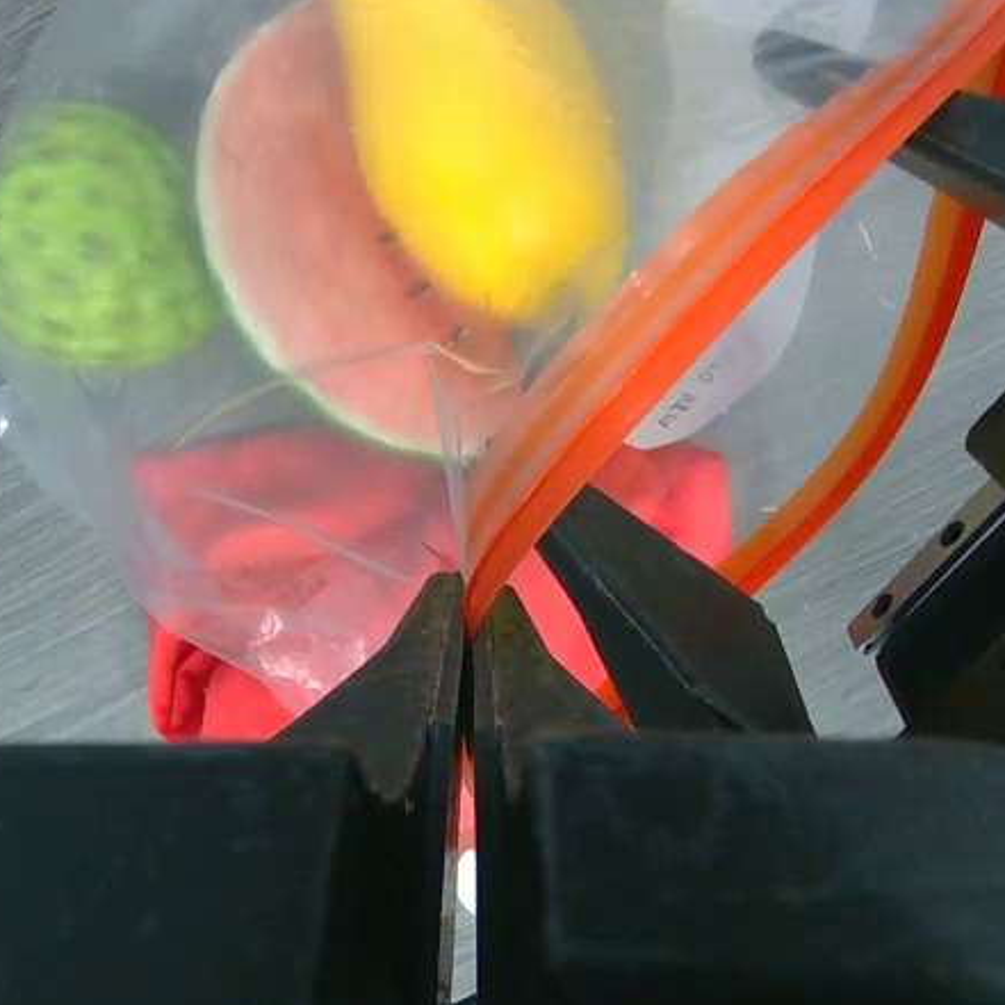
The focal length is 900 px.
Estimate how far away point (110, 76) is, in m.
0.282
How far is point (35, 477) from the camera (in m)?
0.333
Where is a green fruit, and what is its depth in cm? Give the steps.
Position in the image: (83, 258)
Endpoints: (50, 108), (113, 364)
Span in the image = √((113 − 50)² + (364 − 108)²) = 264 px
Real span ≈ 7.6 cm
Distance from the camera = focal length × real span / span in the image = 900 × 7.6 / 264 = 25.9 cm
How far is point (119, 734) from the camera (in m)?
0.370
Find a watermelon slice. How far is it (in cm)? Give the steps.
Position in the image: (327, 292)
Endpoints: (230, 67), (442, 455)
Span in the image = √((442 − 230)² + (455 − 67)²) = 442 px
Real span ≈ 12.4 cm
Distance from the camera = focal length × real span / span in the image = 900 × 12.4 / 442 = 25.2 cm
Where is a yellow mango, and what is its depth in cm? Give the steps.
Position in the image: (484, 128)
Endpoints: (360, 150), (604, 104)
Span in the image = √((604 − 360)² + (150 − 104)²) = 248 px
Real span ≈ 6.7 cm
Distance from the camera = focal length × real span / span in the image = 900 × 6.7 / 248 = 24.3 cm
